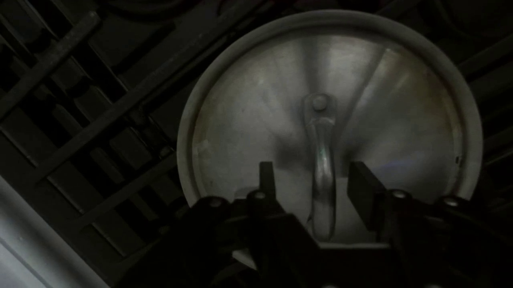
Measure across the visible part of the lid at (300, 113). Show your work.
True span ≈ 16.5 cm
Edges: (195, 86), (480, 161)
Span in the image = √((480 − 195)² + (161 − 86)²) = 295 px
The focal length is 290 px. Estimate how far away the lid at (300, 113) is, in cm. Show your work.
Distance = focal length × true span / span in the image = 290 × 16.5 / 295 = 16.2 cm
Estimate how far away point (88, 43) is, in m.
0.201
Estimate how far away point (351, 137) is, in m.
0.168
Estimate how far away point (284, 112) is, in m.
0.171
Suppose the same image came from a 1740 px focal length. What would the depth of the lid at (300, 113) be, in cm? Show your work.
Distance = focal length × true span / span in the image = 1740 × 16.5 / 295 = 97.3 cm
